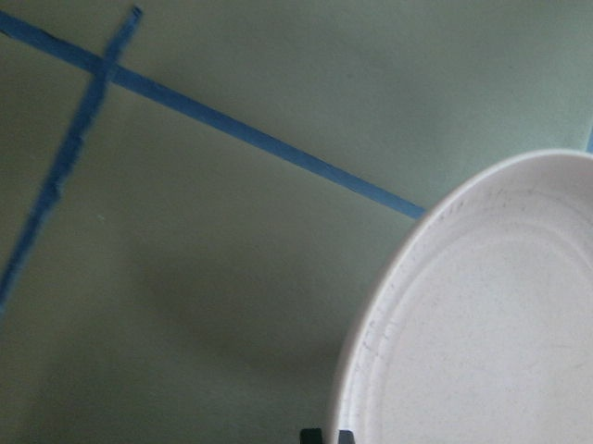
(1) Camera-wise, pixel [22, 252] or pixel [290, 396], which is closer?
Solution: Pixel [22, 252]
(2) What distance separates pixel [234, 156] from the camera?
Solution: 25.6 cm
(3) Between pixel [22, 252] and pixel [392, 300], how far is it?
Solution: 17.8 cm
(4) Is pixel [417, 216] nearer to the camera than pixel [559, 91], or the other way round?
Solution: Pixel [417, 216]
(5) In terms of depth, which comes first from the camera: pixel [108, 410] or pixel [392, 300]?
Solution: Pixel [392, 300]
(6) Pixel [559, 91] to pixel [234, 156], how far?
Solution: 30.6 cm
